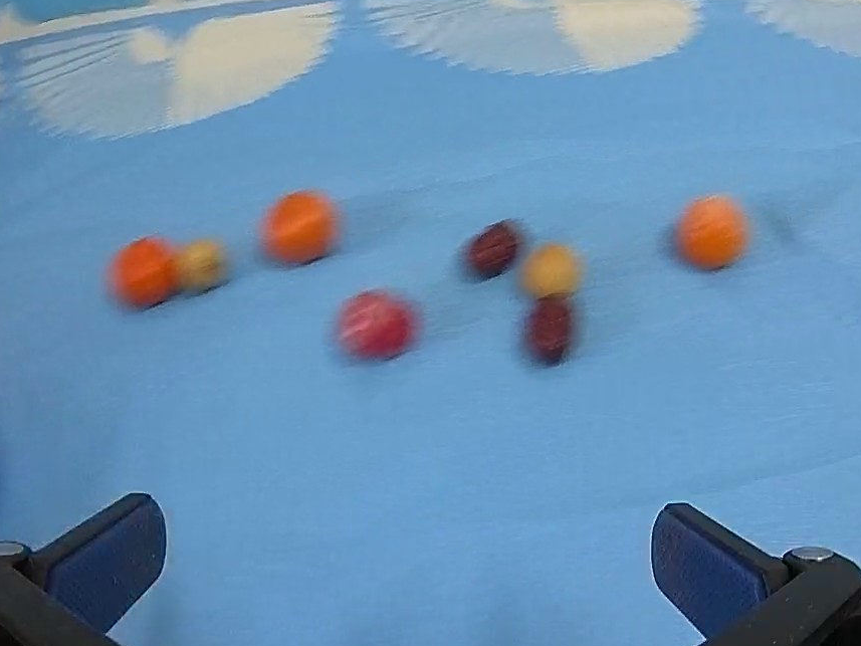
[request] How much jaw opening does the red fruit at column 379, row 324 require (centimetres)?
[reply] 4 cm or so.
[request] So how far is the orange fruit at column 714, row 233 from the small yellow fruit at column 553, row 269 (centimetres)?
[reply] roughly 9 cm
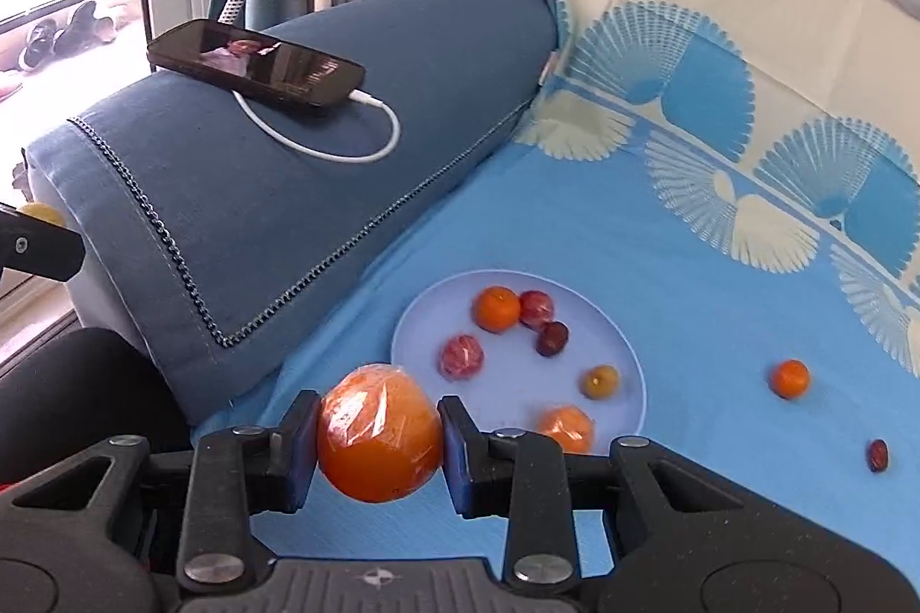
[request] How much jaw opening does the orange at column 495, row 309 require (centimetres)?
[reply] 4 cm or so.
[request] So how far is the plate at column 520, row 383 from the orange at column 495, row 309 (centimetres)?
[reply] roughly 6 cm
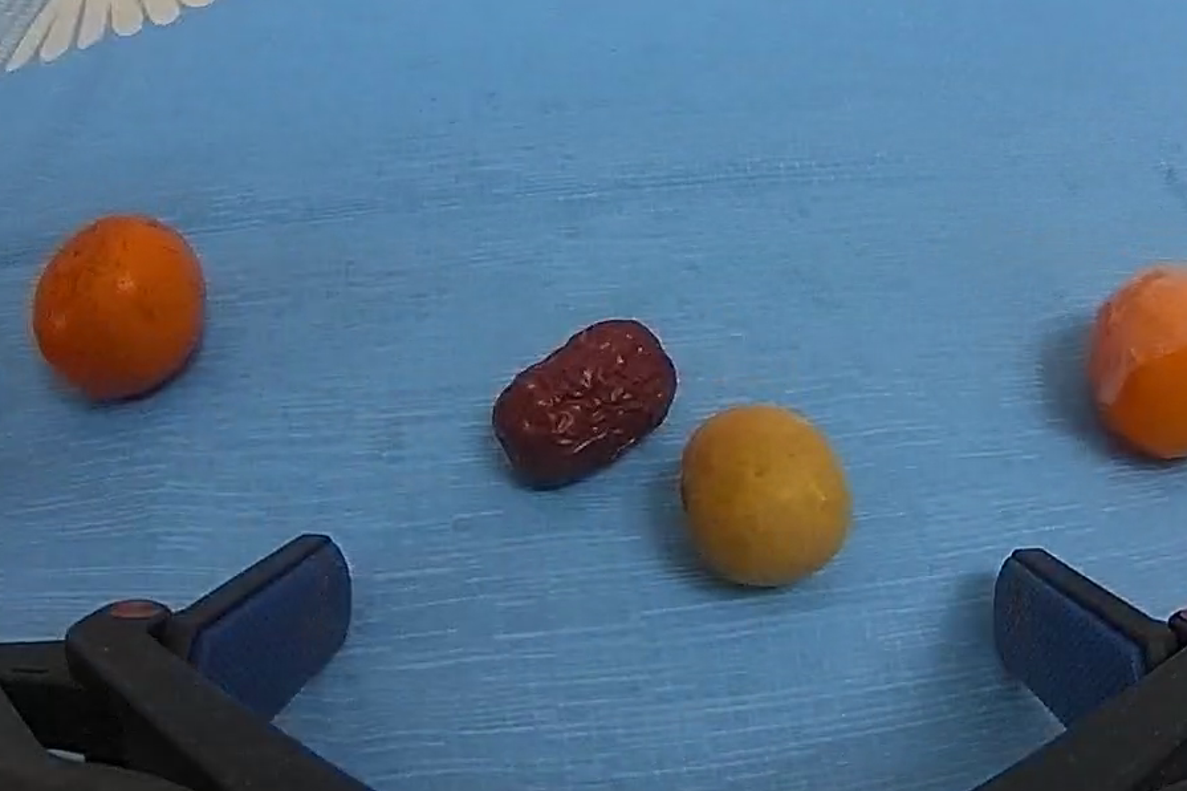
[request] How much jaw opening does the dark date require (centimetres)?
[reply] 2 cm or so.
[request] So how far is the dark date at column 598, row 396 from the small orange at column 120, row 300 (centimetres)?
[reply] roughly 9 cm
